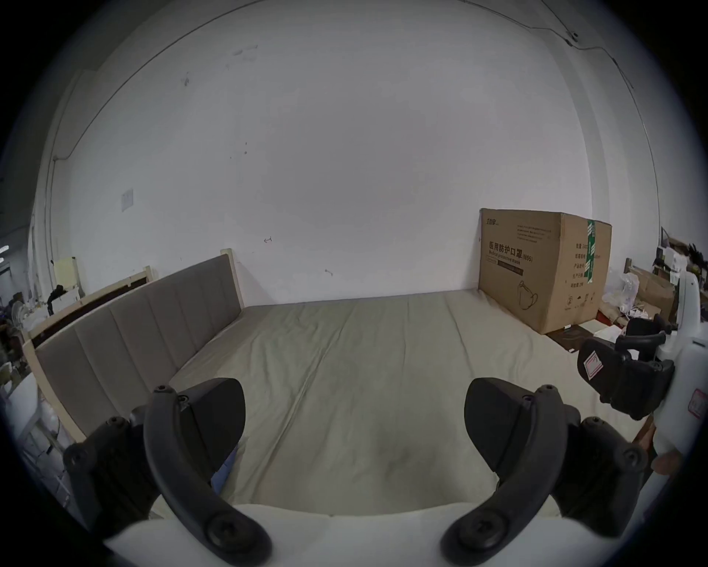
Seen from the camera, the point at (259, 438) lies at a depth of 38cm.
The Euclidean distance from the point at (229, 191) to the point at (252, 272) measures 51cm.
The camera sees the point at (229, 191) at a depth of 102cm.
